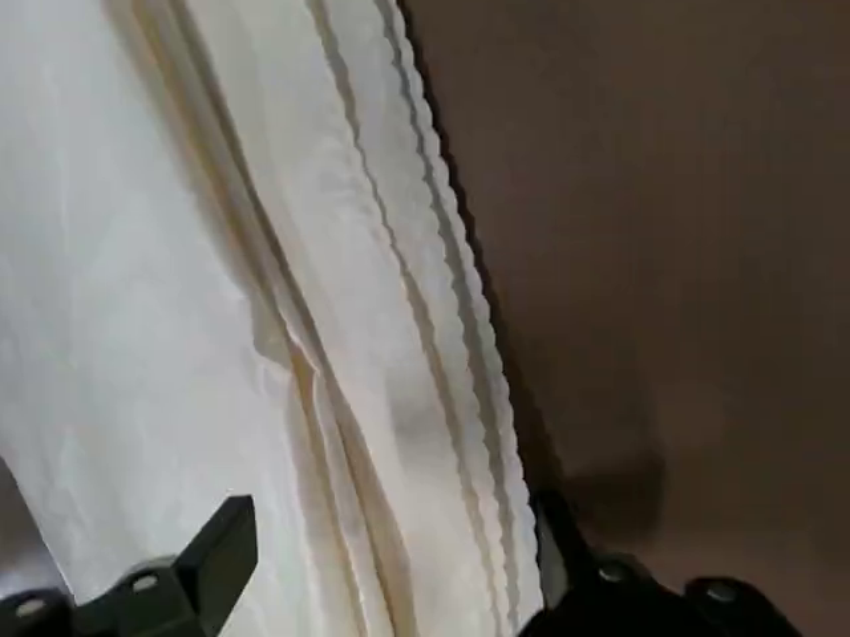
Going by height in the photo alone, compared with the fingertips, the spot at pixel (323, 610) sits lower.
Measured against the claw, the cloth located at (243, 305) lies left.
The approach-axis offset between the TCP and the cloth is 2.5 cm.
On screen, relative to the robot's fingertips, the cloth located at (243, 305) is higher.
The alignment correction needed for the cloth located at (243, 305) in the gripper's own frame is 5.3 cm left and 5.7 cm up.
